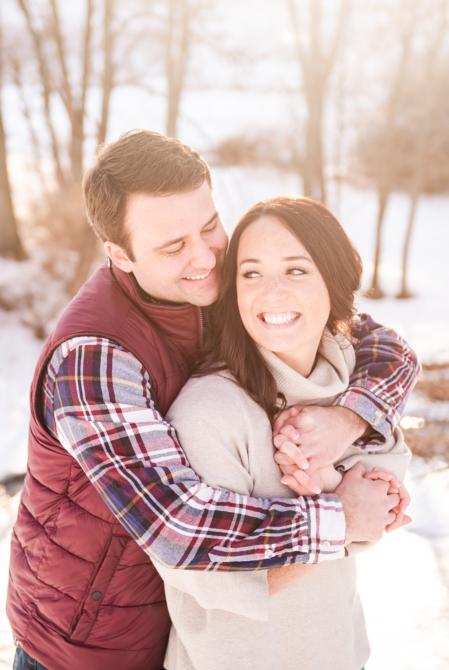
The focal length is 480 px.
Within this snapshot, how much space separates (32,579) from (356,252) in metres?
1.57

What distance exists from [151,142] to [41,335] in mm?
6095

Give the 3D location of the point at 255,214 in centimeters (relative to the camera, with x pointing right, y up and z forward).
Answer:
(10, 41, 164)

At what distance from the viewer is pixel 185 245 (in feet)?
5.75

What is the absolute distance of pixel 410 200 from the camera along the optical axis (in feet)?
61.5

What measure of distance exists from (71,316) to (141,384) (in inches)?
11.6

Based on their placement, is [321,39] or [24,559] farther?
[321,39]

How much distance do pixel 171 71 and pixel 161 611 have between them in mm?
8131

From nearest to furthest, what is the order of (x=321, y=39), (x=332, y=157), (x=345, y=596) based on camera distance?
(x=345, y=596), (x=321, y=39), (x=332, y=157)

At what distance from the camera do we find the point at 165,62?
11.5m

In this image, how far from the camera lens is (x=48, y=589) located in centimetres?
152

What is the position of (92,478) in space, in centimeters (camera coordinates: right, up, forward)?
(-35, -38, 128)

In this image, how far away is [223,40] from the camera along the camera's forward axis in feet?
27.4

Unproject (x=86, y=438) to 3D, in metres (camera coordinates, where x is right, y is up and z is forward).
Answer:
(-0.36, -0.28, 1.28)

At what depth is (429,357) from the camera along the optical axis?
6.86 m

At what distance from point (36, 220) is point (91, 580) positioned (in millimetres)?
9165

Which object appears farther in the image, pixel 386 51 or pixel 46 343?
pixel 386 51

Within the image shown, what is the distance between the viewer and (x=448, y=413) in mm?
4789

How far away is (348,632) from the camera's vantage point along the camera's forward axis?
1583 mm

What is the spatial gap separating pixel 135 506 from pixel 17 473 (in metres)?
3.34

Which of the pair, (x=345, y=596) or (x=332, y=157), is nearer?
(x=345, y=596)

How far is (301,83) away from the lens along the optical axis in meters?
9.12

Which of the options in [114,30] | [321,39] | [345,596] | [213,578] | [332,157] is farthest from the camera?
[332,157]
